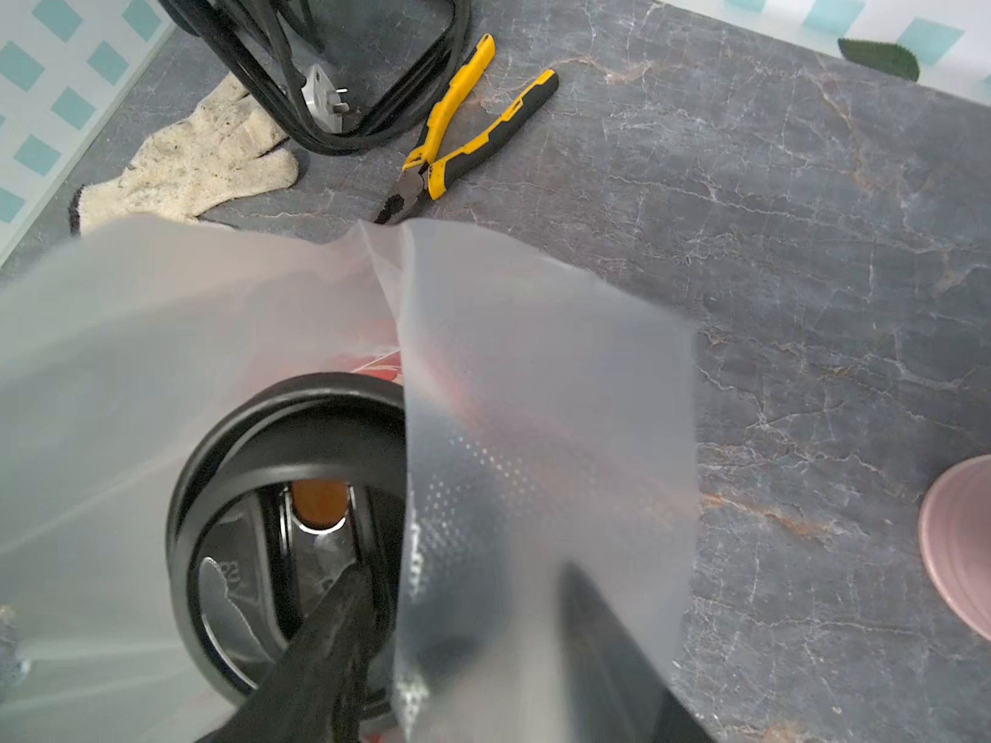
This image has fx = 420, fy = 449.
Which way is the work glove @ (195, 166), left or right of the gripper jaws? The answer is left.
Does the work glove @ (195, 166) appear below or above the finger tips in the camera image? The work glove @ (195, 166) appears above the finger tips in the camera image.
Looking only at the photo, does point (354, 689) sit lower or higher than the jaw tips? In the photo, point (354, 689) appears lower than the jaw tips.
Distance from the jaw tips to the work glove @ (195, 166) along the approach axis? It's 33.1 cm.
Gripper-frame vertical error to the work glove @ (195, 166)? Move 6.7 cm up.
